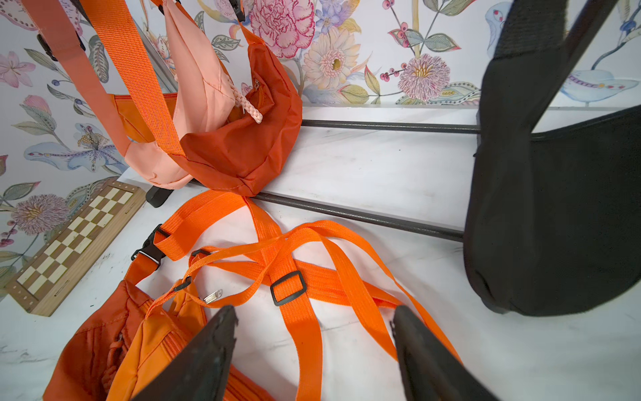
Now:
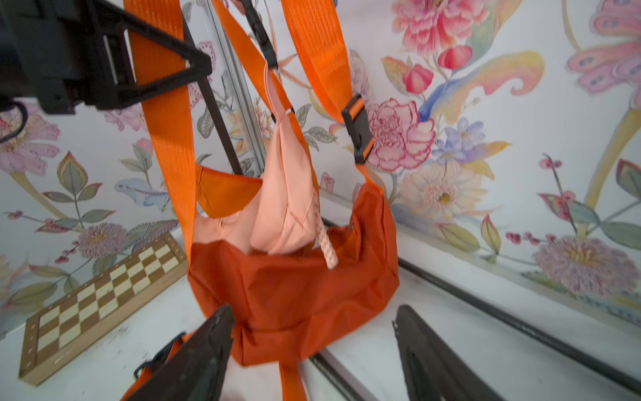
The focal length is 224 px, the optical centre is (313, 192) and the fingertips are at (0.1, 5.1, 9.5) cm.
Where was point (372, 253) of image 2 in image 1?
[279, 94]
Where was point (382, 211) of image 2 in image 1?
[272, 60]
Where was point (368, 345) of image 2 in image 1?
[296, 178]
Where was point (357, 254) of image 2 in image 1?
[271, 99]
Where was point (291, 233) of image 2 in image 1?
[215, 101]
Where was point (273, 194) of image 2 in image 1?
[189, 76]
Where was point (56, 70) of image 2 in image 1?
out of view
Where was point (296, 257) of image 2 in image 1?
[237, 119]
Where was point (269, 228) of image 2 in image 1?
[198, 105]
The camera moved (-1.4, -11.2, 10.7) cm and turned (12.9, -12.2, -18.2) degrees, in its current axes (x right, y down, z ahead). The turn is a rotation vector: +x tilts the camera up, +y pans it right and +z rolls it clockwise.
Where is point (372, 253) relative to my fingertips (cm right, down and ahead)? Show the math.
Match in image 1: (279, 94)
Lens distortion: small, but non-square pixels can throw off triangulation
Depth ≈ 25.9 cm
Right of the camera ≈ 6.9 cm
Down from the camera ≈ 6.5 cm
Offset = (right, down, depth) - fingertips = (6.9, 6.5, 25.9) - (0.1, 5.1, 9.5) = (6.8, 1.4, 16.4) cm
If I closed now, would that point be between the fingertips? no
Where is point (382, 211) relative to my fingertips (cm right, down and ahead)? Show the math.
Match in image 1: (272, 60)
Lens distortion: small, but non-square pixels can throw off triangulation
Depth ≈ 25.3 cm
Right of the camera = (x - centre x) × depth / focal length = (382 - 313) × 25.3 / 224 = 7.8 cm
Down from the camera = (y - centre y) × depth / focal length = (211 - 192) × 25.3 / 224 = 2.1 cm
Offset = (right, down, depth) - fingertips = (7.8, 2.1, 25.3) - (0.1, 5.1, 9.5) = (7.7, -3.0, 15.8) cm
If I closed now, would that point be between the fingertips? no
